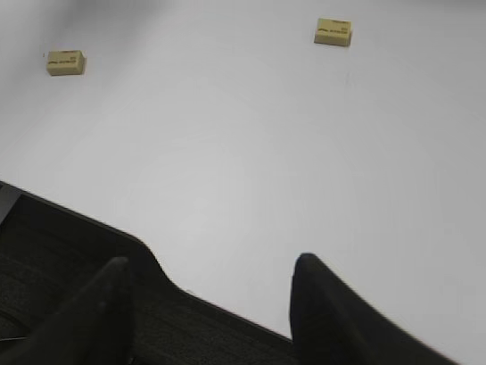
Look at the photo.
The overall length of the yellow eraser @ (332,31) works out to 0.032 meters.
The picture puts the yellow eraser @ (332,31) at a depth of 0.414 meters.
